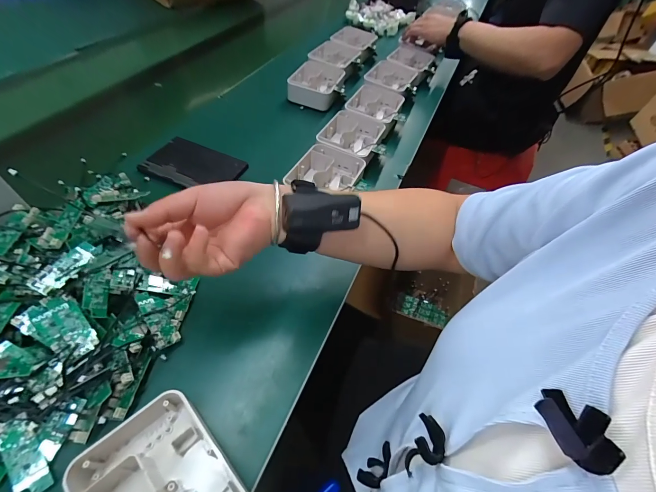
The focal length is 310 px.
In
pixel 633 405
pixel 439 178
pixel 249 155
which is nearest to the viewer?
pixel 633 405

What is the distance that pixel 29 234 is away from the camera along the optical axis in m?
0.36

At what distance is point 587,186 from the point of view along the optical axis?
0.24 meters

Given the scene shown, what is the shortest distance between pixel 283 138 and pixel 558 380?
2.144 ft

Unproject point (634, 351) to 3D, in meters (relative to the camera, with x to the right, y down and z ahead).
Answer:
(0.165, 0.057, 0.167)

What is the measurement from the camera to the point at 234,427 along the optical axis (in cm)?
31.4

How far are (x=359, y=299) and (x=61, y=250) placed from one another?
0.63 meters

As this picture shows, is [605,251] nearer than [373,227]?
Yes

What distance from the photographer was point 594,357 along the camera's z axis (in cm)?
17.8

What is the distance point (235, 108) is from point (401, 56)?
17.30 inches

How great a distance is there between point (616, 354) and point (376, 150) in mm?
446

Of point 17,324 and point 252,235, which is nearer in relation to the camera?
point 252,235

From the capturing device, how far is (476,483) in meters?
0.18

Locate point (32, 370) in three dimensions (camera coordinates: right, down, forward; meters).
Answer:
(-0.280, 0.118, 0.292)

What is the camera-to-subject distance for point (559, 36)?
24.76 inches

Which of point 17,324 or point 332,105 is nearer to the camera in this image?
point 17,324

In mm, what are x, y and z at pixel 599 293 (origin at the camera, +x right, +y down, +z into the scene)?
(172, 30, 196)

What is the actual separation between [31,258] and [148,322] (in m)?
0.14

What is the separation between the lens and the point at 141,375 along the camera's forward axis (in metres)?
0.32

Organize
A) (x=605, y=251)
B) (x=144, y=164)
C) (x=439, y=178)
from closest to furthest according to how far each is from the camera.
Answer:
(x=605, y=251) → (x=144, y=164) → (x=439, y=178)

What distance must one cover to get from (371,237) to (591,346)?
0.18m

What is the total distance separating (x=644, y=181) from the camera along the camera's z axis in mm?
204

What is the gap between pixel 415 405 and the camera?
0.29 meters
